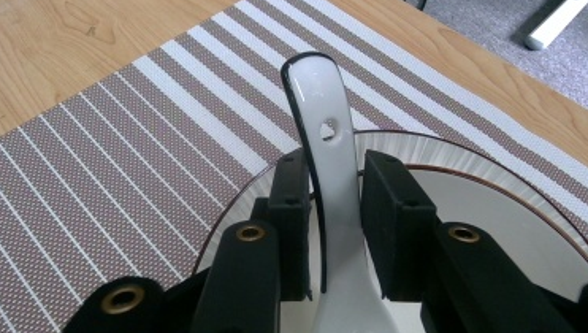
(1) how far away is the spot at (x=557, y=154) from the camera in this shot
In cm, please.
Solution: 21.4 centimeters
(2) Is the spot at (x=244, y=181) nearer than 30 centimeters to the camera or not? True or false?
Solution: True
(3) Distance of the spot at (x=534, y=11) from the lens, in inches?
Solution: 50.5 inches
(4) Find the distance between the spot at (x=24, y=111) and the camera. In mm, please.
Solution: 211 millimeters
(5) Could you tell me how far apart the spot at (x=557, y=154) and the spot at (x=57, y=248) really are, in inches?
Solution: 11.5 inches
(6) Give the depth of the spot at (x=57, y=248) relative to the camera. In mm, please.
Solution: 173 millimeters
